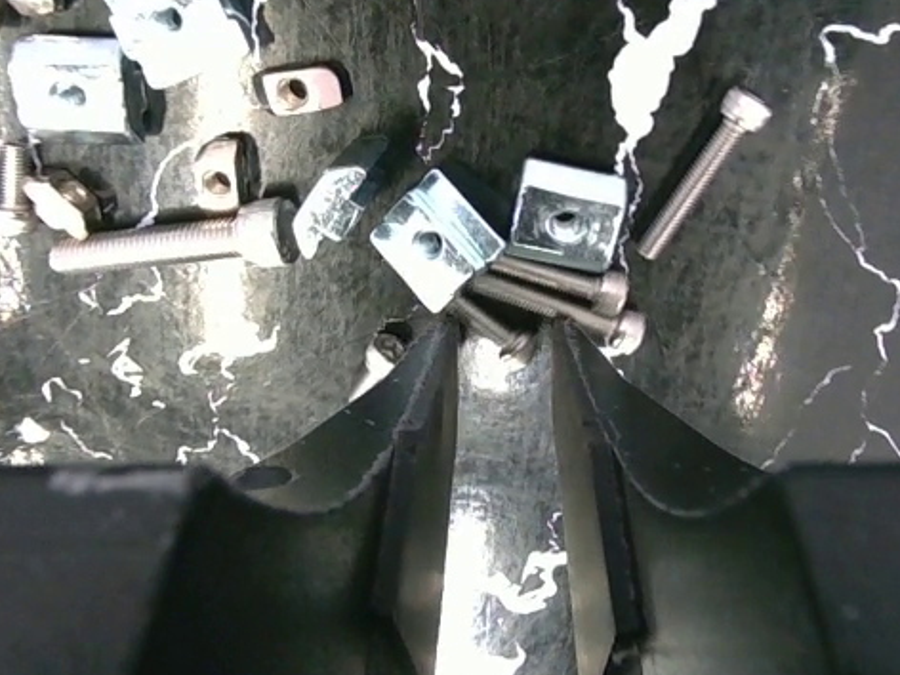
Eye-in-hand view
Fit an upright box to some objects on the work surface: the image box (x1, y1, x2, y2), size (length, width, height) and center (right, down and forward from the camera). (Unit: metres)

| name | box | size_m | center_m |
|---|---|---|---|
| small square metal nut | [294, 135, 389, 259] | [0.019, 0.009, 0.020] | [-0.019, -0.026, 0.132] |

